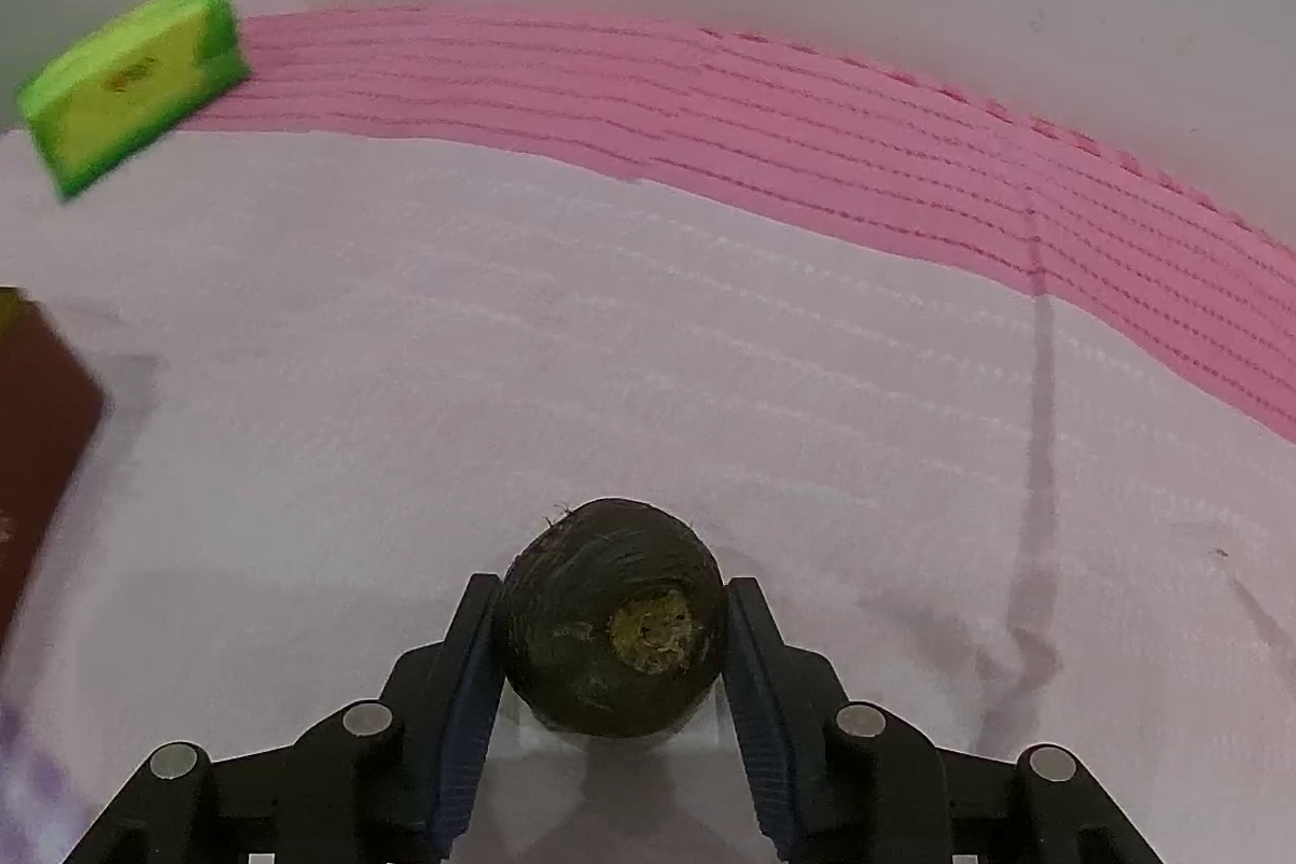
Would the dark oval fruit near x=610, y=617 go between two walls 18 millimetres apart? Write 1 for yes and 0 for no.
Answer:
0
